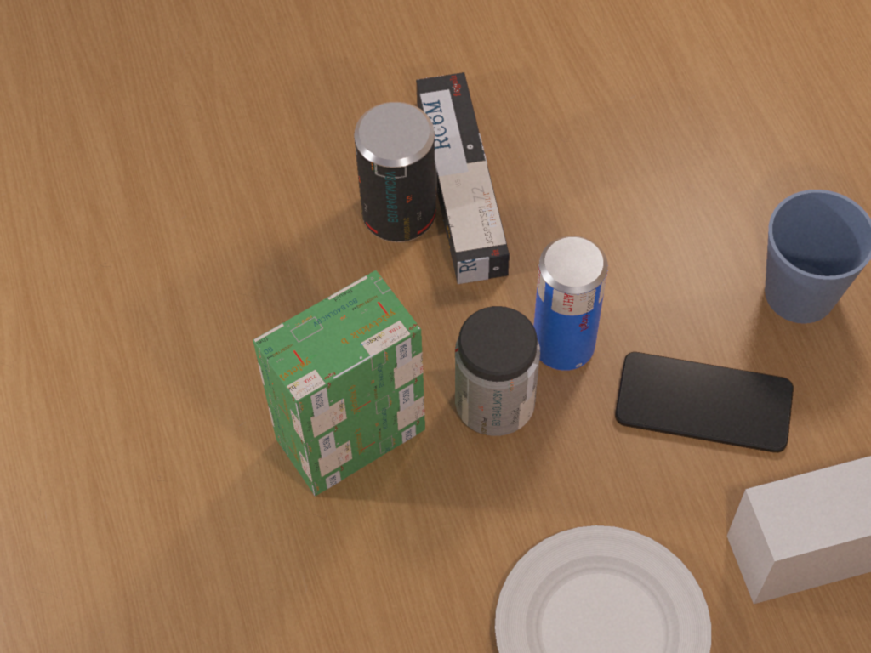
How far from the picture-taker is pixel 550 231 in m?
1.38

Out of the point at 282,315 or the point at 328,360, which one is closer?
the point at 328,360

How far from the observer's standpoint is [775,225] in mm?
1284

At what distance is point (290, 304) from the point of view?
1343 mm

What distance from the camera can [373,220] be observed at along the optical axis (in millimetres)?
1352

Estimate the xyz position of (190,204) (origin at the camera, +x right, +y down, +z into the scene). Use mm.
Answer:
(-219, -109, 1396)

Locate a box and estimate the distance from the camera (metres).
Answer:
[344,381], 1.127 metres

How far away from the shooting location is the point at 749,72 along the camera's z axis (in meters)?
1.46

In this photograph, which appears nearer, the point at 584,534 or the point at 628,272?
the point at 584,534

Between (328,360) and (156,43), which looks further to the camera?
(156,43)

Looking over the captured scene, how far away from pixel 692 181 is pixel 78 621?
0.65 metres

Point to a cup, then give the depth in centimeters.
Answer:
(814, 247), 133.4 centimeters

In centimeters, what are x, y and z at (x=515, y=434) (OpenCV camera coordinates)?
(6.5, 8.8, 128.0)

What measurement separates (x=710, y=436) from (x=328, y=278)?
0.35 m

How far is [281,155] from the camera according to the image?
1421mm

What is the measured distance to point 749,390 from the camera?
1288mm

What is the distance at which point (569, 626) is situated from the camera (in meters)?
1.20

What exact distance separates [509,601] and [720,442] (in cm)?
22.3

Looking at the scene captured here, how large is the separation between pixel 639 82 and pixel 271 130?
0.34 m
